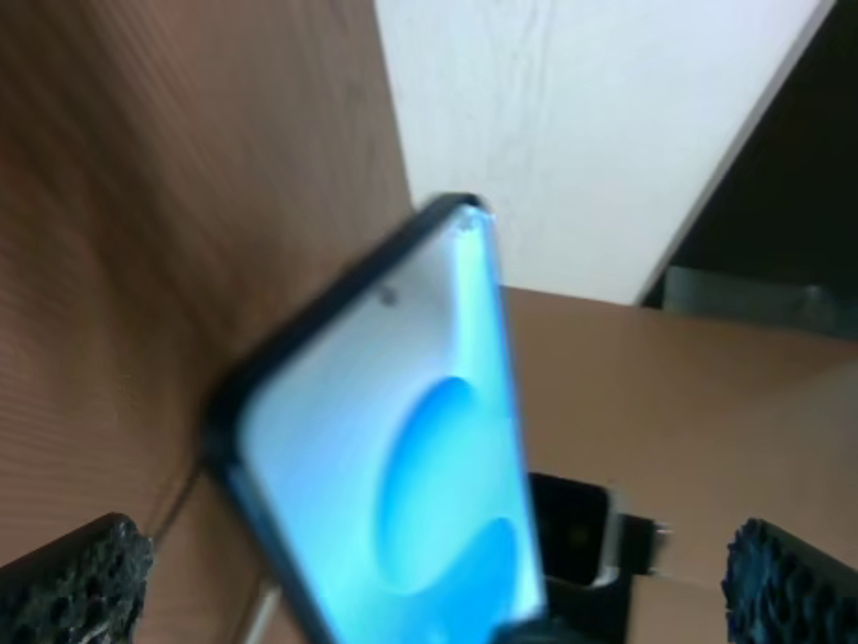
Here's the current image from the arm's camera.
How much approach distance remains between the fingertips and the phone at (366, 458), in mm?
12 mm
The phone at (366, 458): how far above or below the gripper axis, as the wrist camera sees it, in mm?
9 mm up
